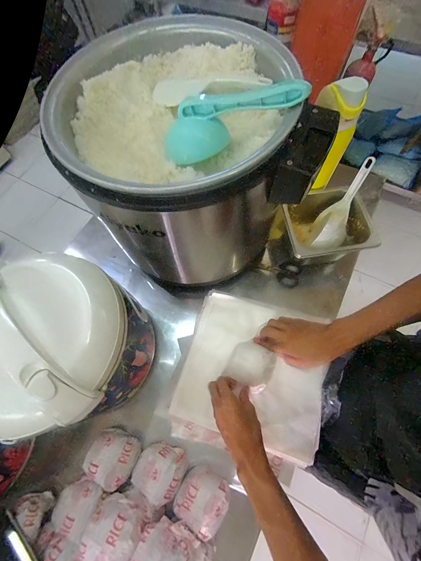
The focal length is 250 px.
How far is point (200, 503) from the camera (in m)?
0.388
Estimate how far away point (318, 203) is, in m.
0.515
